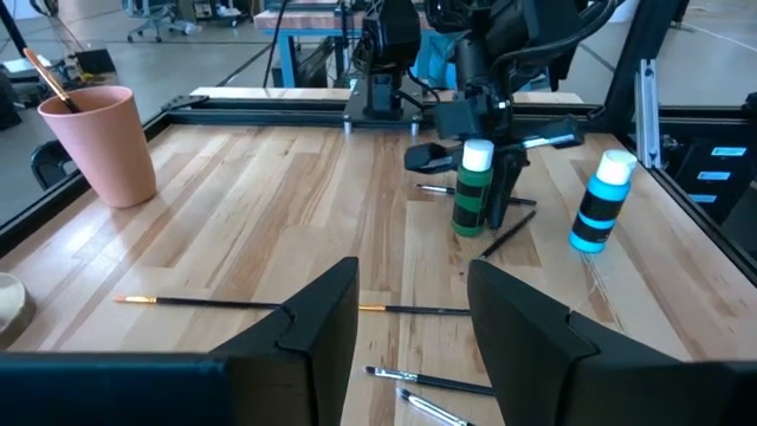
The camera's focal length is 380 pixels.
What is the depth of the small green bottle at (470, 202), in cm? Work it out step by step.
True size ≈ 10.1 cm
Opposite edges: (466, 236), (479, 140)
Size in the image = √((479 - 466)² + (236 - 140)²) = 97 px
Depth = focal length × true size / size in the image = 380 × 10.1 / 97 = 39.6 cm
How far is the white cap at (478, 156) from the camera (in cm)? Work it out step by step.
True size ≈ 2.9 cm
Opposite edges: (478, 140), (478, 170)
Size in the image = 170 - 140 = 30 px
Depth = focal length × true size / size in the image = 380 × 2.9 / 30 = 36.7 cm
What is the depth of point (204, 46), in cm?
433.1
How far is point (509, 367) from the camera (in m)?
0.079
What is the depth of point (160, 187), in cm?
48.9
